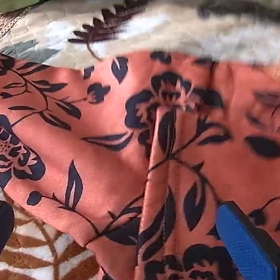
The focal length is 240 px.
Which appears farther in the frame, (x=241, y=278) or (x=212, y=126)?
(x=212, y=126)

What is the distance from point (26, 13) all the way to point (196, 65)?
28.8 cm

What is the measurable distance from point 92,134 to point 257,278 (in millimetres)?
134

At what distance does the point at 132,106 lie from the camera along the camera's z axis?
172mm

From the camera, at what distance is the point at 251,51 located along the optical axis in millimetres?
236

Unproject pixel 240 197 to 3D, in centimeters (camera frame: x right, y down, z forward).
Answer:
(6.5, 3.6, 14.1)

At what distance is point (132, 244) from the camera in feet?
0.402

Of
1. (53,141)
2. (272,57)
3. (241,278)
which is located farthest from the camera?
(272,57)

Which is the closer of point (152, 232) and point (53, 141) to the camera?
point (152, 232)

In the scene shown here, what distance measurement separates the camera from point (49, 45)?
0.859ft

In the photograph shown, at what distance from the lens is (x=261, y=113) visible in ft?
0.587

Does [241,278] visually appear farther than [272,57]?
No

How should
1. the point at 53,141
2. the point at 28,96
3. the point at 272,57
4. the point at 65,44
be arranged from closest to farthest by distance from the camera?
the point at 53,141 → the point at 28,96 → the point at 272,57 → the point at 65,44

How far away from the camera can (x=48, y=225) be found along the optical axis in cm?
14.4

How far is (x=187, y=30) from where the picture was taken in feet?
0.825

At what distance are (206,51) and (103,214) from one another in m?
0.192

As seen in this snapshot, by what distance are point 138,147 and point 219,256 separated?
85mm

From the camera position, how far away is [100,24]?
0.278 m

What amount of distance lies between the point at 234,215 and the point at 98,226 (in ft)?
0.244

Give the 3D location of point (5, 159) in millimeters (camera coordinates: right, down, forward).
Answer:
(-103, 16, 163)

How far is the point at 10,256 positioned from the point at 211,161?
0.149m

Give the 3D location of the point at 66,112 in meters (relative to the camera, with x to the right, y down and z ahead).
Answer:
(-0.057, -0.021, 0.179)

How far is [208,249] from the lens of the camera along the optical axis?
0.124 metres
